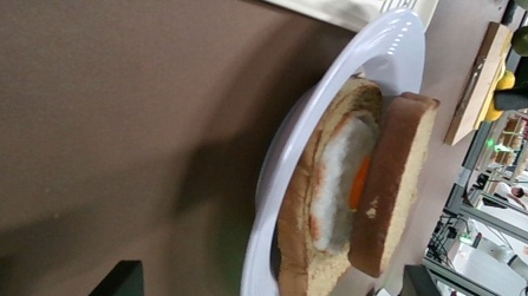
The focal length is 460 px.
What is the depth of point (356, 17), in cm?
28.2
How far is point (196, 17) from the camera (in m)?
0.17
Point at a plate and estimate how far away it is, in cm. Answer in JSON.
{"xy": [386, 51], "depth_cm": 28.3}
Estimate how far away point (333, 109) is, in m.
0.25
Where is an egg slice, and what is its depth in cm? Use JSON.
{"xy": [350, 145], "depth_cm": 26.9}
